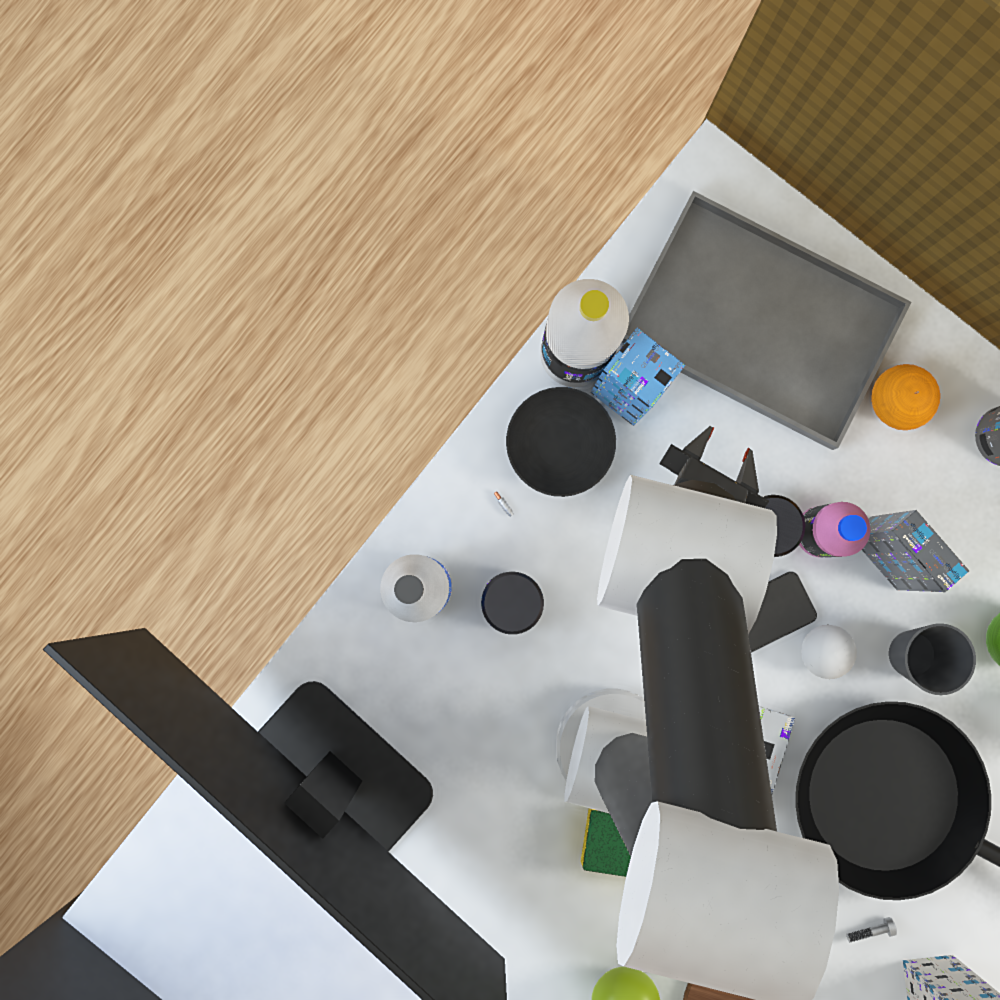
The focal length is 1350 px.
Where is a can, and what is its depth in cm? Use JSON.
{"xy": [512, 603], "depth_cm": 158.6}
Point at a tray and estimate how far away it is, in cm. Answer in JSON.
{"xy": [767, 320], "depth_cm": 171.6}
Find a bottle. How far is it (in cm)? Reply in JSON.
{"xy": [835, 530], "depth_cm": 157.4}
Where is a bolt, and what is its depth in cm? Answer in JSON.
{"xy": [874, 931], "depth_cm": 166.2}
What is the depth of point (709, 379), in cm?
168.4
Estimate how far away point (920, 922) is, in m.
1.680
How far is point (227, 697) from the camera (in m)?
2.552
